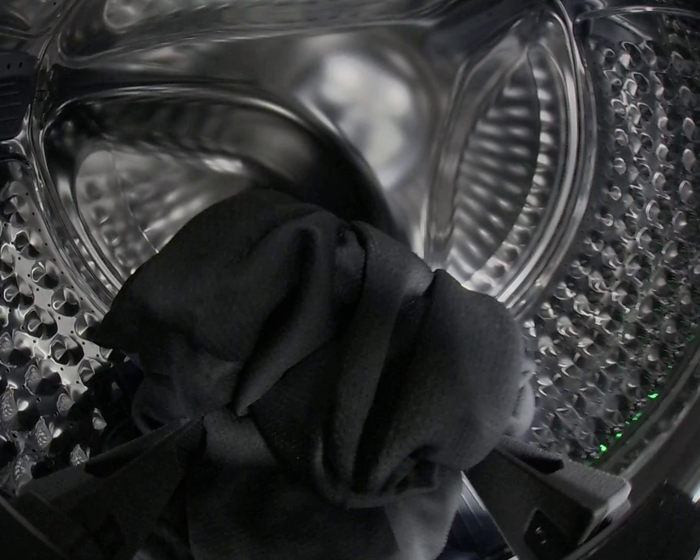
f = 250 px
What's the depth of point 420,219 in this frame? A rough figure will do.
About 163 millimeters.
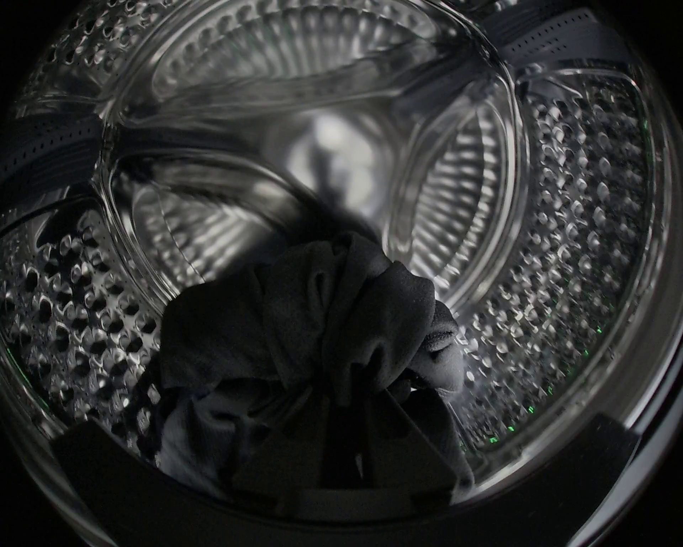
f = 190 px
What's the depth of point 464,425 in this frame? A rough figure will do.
About 228 millimeters.
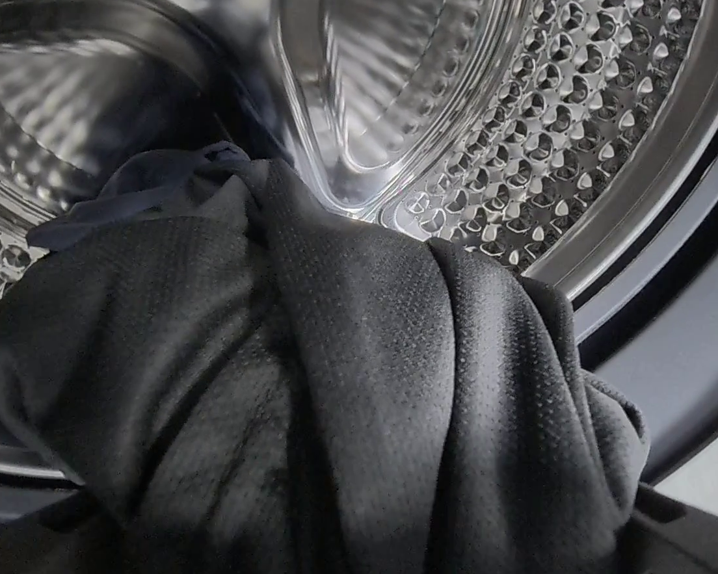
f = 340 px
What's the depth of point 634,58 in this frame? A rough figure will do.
About 169 millimeters.
